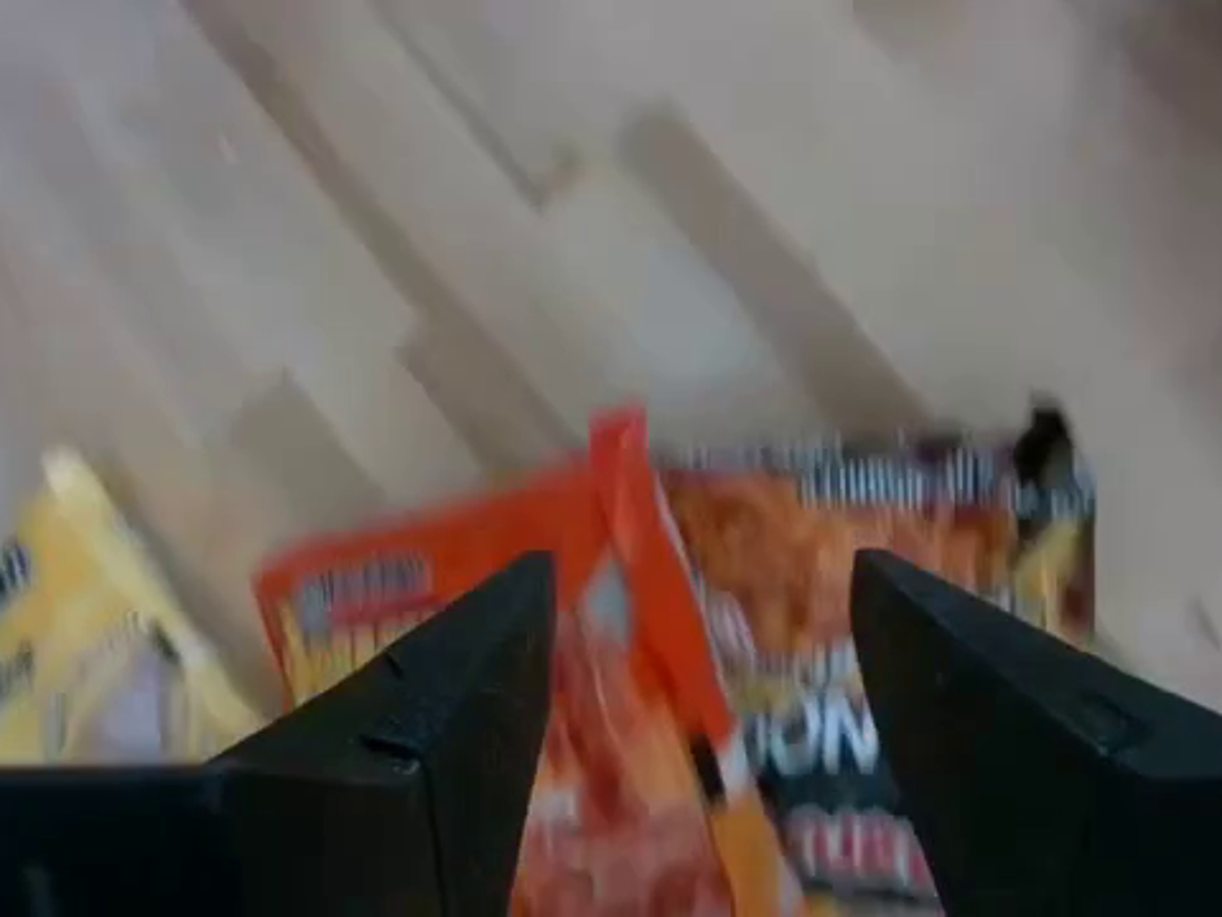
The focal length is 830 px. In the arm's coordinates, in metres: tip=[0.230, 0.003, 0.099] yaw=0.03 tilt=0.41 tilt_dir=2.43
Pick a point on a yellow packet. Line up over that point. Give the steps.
Yellow packet: pixel (42, 640)
Going straight down, the gripper lands at: (797, 517)
Gap right in the image: about -0.218 m
Gap up in the image: about -0.047 m
Image right, in the arm's axes = (cos(yaw), sin(yaw)) = (cos(0.03), sin(0.03)) = (1.000, 0.030)
Image up, in the arm's axes = (-sin(yaw), cos(yaw)) = (-0.030, 1.000)
Move = gap right * image right + gap up * image up = -0.218 * (1.000, 0.030) + (-0.047) * (-0.030, 1.000) = (-0.217, -0.054) m
New position = tip + move = (0.230, 0.003) + (-0.217, -0.054) = (0.013, -0.051) m
Distance to move = sqrt((-0.217)^2 + (-0.054)^2) = 0.224 m
Lined up before the move (within 0.02 m)? 0.224 >= 0.02, so no
